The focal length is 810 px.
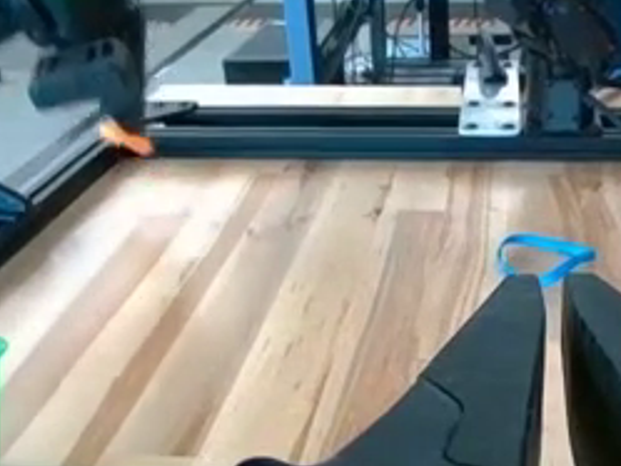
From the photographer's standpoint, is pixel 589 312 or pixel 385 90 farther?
pixel 385 90

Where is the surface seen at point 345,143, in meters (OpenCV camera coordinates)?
(0.030, -0.073, 0.665)

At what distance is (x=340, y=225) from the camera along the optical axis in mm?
567

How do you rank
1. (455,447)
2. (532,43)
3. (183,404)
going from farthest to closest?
(532,43) > (183,404) > (455,447)

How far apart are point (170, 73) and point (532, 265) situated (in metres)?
3.336

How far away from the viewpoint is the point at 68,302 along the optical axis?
0.518 meters

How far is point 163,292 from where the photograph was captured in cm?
51.4

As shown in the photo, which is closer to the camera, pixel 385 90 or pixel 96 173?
pixel 96 173

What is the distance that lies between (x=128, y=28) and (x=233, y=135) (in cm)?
18.7

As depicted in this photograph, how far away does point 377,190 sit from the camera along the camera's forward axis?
0.609m

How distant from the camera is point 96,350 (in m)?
0.469

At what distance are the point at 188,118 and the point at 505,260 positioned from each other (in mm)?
355

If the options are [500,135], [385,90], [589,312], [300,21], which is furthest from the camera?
[300,21]

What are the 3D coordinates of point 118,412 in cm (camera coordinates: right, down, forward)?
(-8.8, 8.5, 42.2)

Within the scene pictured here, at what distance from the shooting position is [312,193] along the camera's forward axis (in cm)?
61.6

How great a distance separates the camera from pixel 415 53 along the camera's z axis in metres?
2.752

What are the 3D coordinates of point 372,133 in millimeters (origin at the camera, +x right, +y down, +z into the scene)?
(52, -81, 658)

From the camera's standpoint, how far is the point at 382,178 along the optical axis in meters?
0.626

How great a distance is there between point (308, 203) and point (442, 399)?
532 mm

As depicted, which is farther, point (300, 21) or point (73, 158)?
point (300, 21)

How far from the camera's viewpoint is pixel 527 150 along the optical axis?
0.627 m

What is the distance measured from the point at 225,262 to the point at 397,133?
0.194m

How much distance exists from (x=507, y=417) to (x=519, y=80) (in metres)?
0.698
